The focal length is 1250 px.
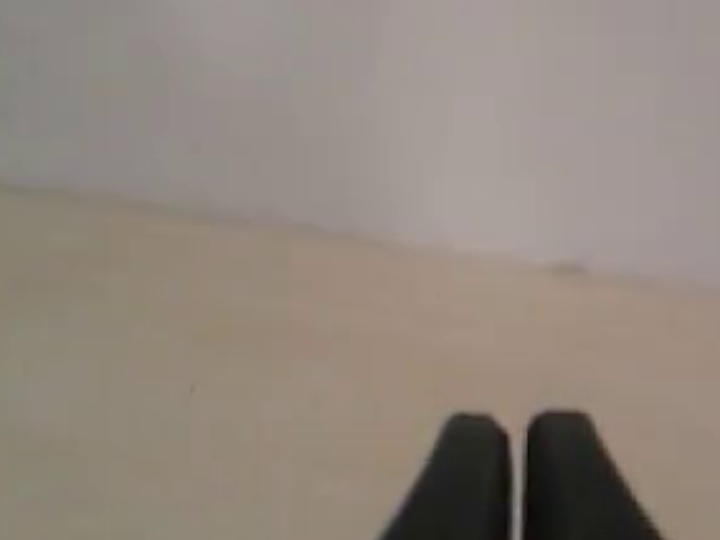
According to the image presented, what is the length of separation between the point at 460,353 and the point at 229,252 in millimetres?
183

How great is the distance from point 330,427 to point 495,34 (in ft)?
0.655

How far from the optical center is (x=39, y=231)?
0.777 meters

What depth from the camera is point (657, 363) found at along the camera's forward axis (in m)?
0.567

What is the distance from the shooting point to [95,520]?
53.5 cm

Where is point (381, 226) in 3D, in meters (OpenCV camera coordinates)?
(0.012, -0.023, 0.686)

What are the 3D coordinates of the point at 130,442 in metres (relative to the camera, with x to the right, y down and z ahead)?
(-0.099, 0.075, 0.580)

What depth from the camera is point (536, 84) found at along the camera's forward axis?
23.56 inches

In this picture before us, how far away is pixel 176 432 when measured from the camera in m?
0.581

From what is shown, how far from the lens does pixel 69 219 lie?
0.786 meters

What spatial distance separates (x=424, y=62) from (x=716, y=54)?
0.147m

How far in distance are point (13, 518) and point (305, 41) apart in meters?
0.261

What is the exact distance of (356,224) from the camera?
69.2cm

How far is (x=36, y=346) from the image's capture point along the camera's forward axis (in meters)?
0.661

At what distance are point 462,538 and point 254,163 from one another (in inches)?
24.34

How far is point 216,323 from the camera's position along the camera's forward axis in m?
0.660

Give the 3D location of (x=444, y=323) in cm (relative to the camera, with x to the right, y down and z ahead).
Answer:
(4.2, 2.7, 62.4)

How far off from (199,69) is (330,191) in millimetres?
96
